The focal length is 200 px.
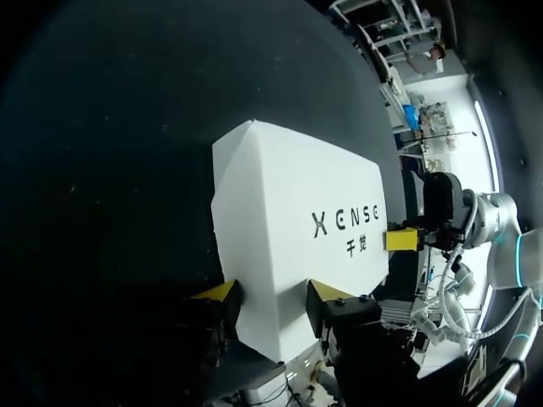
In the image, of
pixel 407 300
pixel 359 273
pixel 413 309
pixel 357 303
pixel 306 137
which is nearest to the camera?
pixel 357 303

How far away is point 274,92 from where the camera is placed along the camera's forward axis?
0.17 meters

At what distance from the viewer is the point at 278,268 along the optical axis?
0.10m

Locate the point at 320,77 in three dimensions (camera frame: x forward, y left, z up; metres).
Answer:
(0.239, -0.070, 0.184)

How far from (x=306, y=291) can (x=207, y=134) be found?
0.388ft

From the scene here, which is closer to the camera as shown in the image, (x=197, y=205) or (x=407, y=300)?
(x=197, y=205)

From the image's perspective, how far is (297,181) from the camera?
119mm

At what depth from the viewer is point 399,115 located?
1367mm

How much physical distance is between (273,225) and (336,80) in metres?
0.31

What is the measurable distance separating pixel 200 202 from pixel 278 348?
0.10 metres

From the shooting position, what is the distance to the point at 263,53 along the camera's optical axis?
0.17 m

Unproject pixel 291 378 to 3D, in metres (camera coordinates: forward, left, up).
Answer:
(1.124, -0.158, -1.424)

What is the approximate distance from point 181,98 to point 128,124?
0.132ft

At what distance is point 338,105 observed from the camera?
0.859 feet

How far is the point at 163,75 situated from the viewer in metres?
0.10

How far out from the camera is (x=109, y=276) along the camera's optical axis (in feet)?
0.23

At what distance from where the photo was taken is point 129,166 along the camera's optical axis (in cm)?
8.5

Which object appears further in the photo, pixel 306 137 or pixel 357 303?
pixel 306 137

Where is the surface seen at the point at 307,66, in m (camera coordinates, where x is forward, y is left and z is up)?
(0.220, -0.048, 0.189)

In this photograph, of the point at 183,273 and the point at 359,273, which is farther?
the point at 359,273

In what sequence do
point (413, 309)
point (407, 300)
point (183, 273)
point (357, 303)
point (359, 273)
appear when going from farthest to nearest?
point (407, 300), point (413, 309), point (359, 273), point (183, 273), point (357, 303)

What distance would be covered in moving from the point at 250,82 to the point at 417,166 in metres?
4.39
